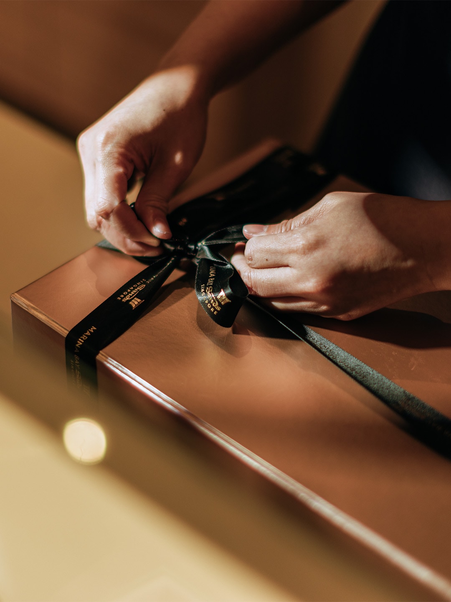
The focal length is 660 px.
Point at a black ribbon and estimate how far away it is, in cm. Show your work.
Pixel: (199, 246)
Endpoints: (67, 368), (311, 157)
Span in the image = √((311 - 67)² + (368 - 157)²) = 323 px
Actual span ≈ 24.0 cm
Distance from the camera = focal length · actual span / span in the image = 660 · 24.0 / 323 = 49.0 cm
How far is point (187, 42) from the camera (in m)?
0.56
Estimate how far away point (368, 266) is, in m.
0.43
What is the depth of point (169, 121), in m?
0.51
